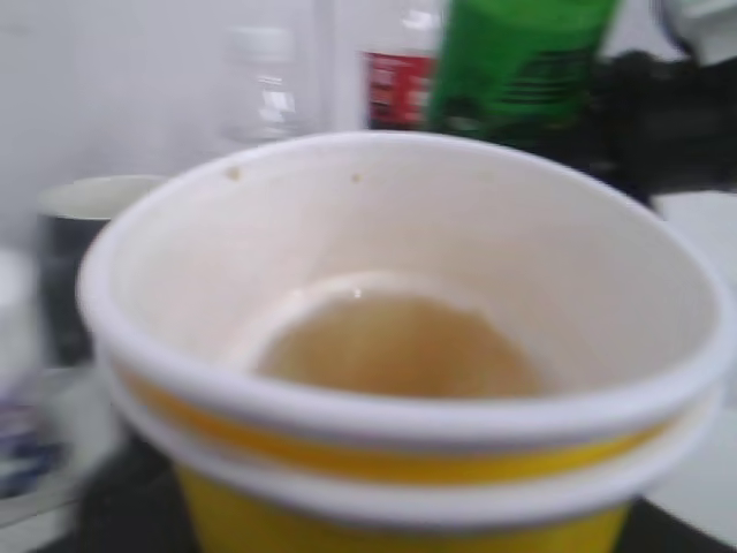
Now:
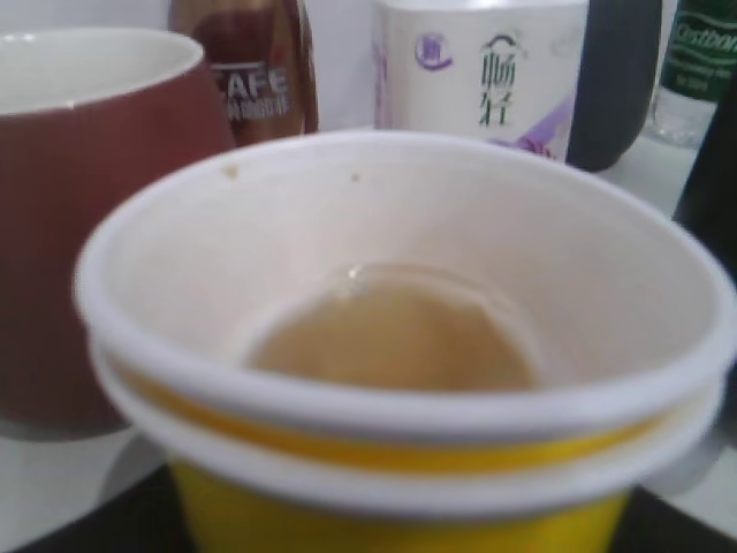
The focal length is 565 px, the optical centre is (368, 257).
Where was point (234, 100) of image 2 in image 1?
out of view
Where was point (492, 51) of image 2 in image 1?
out of view
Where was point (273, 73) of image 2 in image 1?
out of view
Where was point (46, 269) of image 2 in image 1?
out of view
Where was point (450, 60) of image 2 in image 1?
out of view
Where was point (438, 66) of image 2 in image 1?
out of view
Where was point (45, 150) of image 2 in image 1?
out of view
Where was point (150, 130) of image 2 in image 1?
out of view
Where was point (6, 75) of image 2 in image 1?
out of view
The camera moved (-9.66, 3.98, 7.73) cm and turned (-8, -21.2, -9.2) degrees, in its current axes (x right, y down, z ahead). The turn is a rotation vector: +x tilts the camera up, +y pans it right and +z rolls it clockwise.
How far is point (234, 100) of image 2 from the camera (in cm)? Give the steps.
Same point in image 1: out of view, so can't triangulate
Estimated depth ≈ 21.9 cm
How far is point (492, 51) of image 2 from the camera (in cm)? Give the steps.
Same point in image 1: out of view, so can't triangulate
Estimated depth ≈ 14.8 cm
